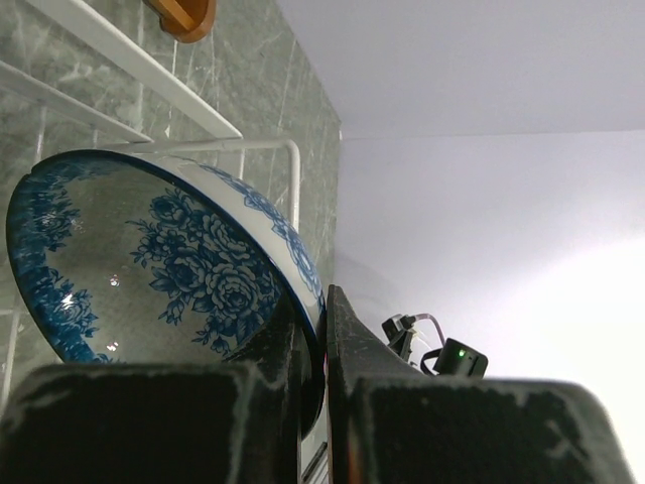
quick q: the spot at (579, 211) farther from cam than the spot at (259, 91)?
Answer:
Yep
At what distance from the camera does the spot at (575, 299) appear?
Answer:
About 796 mm
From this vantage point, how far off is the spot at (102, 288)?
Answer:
About 159 mm
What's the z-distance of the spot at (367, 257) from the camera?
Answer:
About 914 mm
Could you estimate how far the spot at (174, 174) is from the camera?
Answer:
About 103 mm
